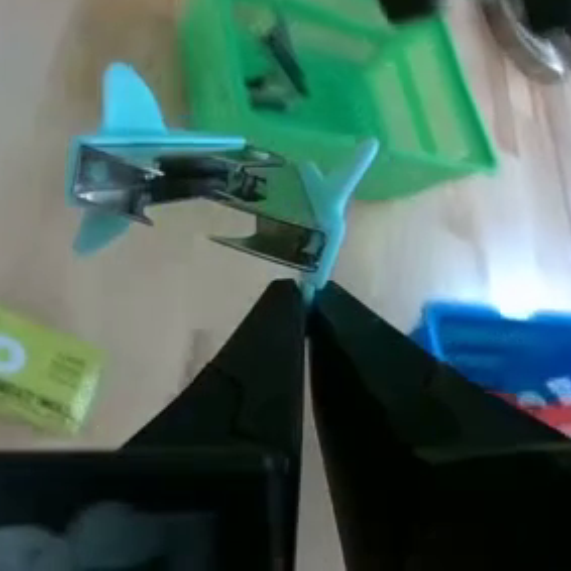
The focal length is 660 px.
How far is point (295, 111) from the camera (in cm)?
34.7
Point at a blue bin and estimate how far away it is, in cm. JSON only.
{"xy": [555, 358], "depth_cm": 33.3}
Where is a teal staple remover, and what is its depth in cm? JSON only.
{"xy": [140, 166], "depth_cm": 11.3}
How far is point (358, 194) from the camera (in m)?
0.339
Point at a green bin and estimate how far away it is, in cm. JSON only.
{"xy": [386, 89], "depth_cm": 38.3}
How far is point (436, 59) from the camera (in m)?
0.361
